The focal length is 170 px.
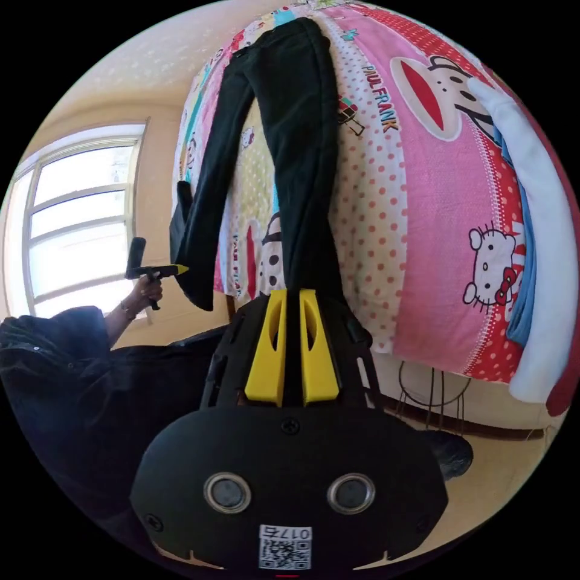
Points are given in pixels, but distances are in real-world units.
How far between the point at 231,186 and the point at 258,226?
0.557 feet

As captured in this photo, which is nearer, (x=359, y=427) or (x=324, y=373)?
(x=359, y=427)

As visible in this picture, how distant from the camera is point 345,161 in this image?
0.152 meters

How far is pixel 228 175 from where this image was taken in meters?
0.332

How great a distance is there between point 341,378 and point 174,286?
181.0cm

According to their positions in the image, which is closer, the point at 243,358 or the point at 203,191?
the point at 243,358

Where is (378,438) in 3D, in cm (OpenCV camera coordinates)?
(2.8, 4.5, 3.9)

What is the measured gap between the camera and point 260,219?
0.957ft

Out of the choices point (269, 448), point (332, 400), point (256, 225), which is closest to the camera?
point (269, 448)

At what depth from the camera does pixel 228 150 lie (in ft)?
0.957

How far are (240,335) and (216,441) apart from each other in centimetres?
5.2

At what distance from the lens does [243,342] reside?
8.0cm

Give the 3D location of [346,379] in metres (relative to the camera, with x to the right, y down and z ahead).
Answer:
(0.023, 0.034, 0.065)

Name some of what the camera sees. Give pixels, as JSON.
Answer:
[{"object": "window", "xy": [78, 223]}, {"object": "pants", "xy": [296, 121]}]

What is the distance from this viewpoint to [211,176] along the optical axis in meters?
0.318

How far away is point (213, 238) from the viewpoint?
0.413 m

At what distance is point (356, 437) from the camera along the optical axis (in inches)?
1.60
